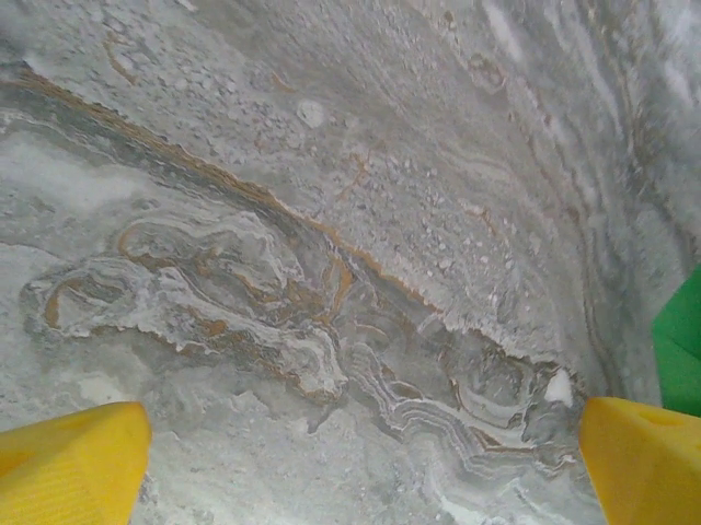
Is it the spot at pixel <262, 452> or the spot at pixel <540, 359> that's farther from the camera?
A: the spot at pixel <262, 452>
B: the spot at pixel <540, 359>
B
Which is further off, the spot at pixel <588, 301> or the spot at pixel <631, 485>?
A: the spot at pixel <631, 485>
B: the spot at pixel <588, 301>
B
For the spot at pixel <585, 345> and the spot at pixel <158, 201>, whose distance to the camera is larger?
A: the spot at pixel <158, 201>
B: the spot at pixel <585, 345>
B
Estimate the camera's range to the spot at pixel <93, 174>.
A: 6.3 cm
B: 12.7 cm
B
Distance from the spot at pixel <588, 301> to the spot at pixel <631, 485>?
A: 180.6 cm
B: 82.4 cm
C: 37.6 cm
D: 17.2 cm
D
